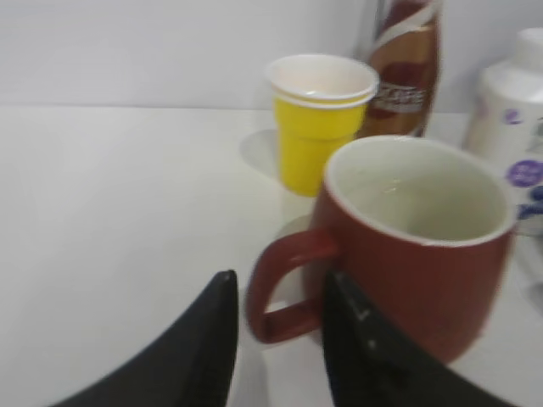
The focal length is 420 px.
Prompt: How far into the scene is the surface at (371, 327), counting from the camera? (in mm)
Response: 86

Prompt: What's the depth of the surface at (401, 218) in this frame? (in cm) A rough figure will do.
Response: 23

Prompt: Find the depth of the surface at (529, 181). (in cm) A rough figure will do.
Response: 25

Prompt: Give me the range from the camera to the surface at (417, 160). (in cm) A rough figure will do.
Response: 21

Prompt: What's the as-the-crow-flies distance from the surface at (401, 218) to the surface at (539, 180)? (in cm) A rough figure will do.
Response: 9

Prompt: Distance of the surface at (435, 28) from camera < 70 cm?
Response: yes

